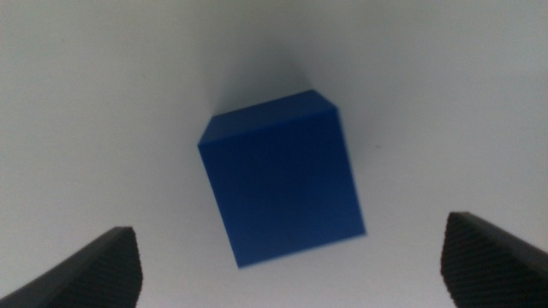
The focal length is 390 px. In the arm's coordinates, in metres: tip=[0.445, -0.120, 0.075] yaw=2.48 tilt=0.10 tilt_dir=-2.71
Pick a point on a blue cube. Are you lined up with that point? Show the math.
Blue cube: pixel (282, 186)
Going straight down, the gripper lands at: (284, 214)
Gap right in the image: about 0.000 m
Gap up in the image: about 0.011 m
Image right, in the arm's axes = (cos(yaw), sin(yaw)) = (cos(2.48), sin(2.48)) = (-0.789, 0.614)
Image up, in the arm's axes = (-sin(yaw), cos(yaw)) = (-0.614, -0.789)
Move = gap right * image right + gap up * image up = 0.000 * (-0.789, 0.614) + 0.011 * (-0.614, -0.789) = (-0.007, -0.009) m
Target = tip + move = (0.445, -0.120) + (-0.007, -0.009) = (0.438, -0.129) m
Distance to move = sqrt((-0.007)^2 + (-0.009)^2) = 0.011 m
Lined up (within 0.02 m)? 0.011 < 0.02, so yes
